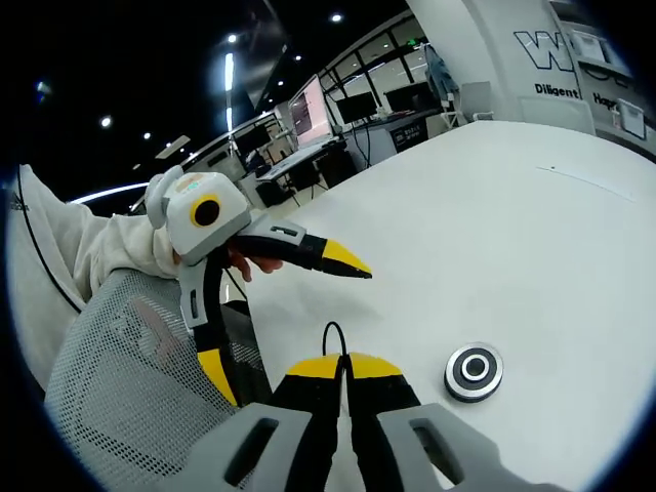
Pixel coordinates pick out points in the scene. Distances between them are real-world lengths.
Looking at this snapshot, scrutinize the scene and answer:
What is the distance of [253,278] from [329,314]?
195mm

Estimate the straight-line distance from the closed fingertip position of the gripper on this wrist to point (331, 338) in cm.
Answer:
7.9

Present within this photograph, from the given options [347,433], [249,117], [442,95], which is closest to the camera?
[347,433]

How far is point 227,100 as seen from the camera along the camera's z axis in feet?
10.06

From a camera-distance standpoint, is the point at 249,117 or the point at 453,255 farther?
the point at 249,117

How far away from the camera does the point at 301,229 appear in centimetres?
20.1

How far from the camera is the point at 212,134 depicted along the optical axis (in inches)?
150.19

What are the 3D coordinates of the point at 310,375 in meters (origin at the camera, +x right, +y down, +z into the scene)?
(-0.011, 0.050, 0.077)

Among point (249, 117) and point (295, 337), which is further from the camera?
point (249, 117)

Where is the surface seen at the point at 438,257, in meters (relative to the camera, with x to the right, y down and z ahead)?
(0.113, 0.006, 0.227)

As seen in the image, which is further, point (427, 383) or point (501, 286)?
point (501, 286)

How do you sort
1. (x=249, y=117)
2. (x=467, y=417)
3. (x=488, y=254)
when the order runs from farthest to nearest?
(x=249, y=117) > (x=488, y=254) > (x=467, y=417)

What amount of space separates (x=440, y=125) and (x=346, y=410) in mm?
2586

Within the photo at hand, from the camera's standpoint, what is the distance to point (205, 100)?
2793 mm

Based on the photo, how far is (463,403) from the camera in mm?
103

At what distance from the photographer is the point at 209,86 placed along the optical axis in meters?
2.45

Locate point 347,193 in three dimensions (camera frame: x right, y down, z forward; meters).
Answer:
(0.025, -0.141, 0.509)

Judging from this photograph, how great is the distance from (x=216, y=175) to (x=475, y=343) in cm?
22.8

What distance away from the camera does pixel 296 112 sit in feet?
2.50

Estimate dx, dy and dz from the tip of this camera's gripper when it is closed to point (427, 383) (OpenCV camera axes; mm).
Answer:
(62, 35, 3)

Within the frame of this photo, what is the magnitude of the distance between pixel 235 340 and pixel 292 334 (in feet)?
0.28

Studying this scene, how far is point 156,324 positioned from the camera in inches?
6.73

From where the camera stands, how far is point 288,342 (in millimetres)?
216

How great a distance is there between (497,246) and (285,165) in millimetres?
646

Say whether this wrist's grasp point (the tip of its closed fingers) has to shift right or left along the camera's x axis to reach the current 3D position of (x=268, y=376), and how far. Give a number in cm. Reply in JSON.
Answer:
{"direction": "left", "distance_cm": 7.5}

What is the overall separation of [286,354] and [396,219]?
0.24 meters

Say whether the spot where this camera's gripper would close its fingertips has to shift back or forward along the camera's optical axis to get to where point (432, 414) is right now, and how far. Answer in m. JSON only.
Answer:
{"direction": "back", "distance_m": 0.078}
